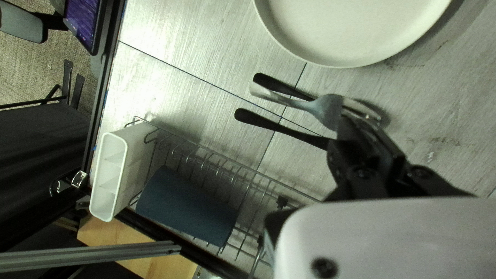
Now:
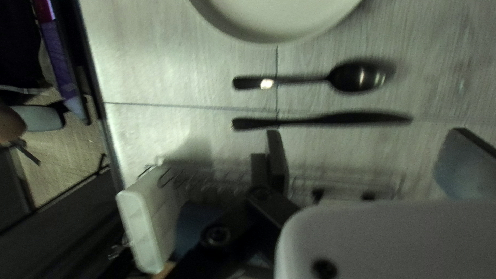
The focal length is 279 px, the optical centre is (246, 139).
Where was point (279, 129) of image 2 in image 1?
[275, 133]
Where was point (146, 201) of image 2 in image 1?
[128, 150]
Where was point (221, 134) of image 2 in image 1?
[221, 117]
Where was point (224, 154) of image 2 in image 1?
[215, 136]
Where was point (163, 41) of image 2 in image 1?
[207, 12]
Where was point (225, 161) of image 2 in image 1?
[214, 143]
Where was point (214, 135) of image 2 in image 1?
[214, 115]
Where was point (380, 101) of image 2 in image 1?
hidden
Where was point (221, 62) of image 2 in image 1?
[252, 55]
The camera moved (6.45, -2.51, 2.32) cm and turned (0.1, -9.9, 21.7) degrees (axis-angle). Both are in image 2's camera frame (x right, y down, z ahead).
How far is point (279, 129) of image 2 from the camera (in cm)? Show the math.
In image 1: (275, 133)
Lens distortion: small
Without the rotation = (275, 133) rotated by (-0.1, 9.9, -21.7) degrees = (320, 113)
Shift in x = 320 - 279 = 41 px
Pixels from centre = 320 - 246 = 74 px
Depth = (focal length * move right - pixels from centre * move ahead) / shift = (279 * 6.45 - 74 * 2.32) / 41 = (1799.55 - 171.68) / 41 = 1627.87 / 41 = 39.7 cm
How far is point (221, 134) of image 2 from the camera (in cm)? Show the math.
In image 1: (221, 117)
Lens distortion: small
Without the rotation = (221, 117) rotated by (-0.1, 9.9, -21.7) degrees = (262, 119)
Shift in x = 262 - 221 = 41 px
Pixels from centre = 262 - 246 = 16 px
Depth = (focal length * move right - pixels from centre * move ahead) / shift = (279 * 6.45 - 16 * 2.32) / 41 = (1799.55 - 37.12) / 41 = 1762.43 / 41 = 43.0 cm
